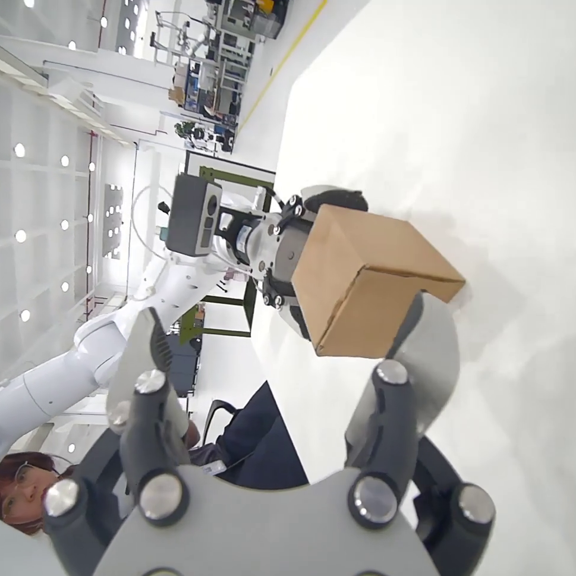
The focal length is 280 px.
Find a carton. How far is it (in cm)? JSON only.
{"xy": [372, 286], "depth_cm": 17.4}
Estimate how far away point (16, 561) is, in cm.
28.3
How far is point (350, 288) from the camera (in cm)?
17.5
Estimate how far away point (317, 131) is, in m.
0.433
